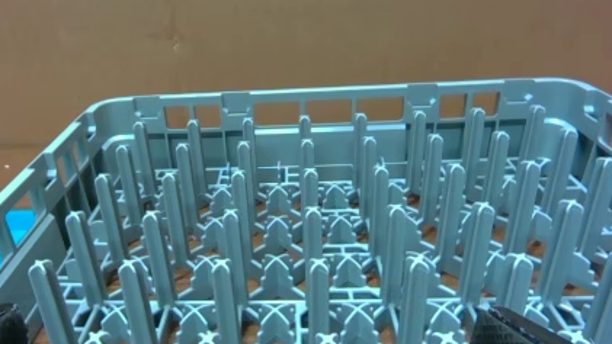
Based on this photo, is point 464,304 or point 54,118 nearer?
point 464,304

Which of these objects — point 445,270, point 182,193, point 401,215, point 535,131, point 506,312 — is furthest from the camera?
point 535,131

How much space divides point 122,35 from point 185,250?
1.036 ft

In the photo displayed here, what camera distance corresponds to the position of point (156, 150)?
0.484 m

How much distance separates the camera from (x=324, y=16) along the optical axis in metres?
0.561

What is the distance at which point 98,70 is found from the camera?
0.575 m

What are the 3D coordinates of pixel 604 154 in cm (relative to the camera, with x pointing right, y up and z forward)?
(25.8, 1.6, 44.2)

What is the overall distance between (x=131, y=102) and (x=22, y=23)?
0.708 feet

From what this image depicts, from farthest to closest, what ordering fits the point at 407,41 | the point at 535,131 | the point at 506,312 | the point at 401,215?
the point at 407,41, the point at 535,131, the point at 401,215, the point at 506,312

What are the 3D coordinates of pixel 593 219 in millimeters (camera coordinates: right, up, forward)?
(228, -38, 405)

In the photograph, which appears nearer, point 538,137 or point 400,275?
point 400,275

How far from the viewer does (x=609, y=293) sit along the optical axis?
0.301 m

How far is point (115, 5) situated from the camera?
1.770ft

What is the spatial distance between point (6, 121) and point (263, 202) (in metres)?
0.399

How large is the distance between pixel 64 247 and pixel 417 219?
31.7cm

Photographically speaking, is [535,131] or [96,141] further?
[535,131]

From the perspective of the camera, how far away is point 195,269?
0.364 metres

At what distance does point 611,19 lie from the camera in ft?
1.917

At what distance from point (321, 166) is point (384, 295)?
198 millimetres

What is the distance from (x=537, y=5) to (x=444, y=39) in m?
0.108

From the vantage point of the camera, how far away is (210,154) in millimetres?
494

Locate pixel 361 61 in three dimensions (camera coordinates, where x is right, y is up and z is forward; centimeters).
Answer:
(6.6, 13.6, 58.9)

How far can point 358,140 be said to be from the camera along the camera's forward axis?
48.7 cm
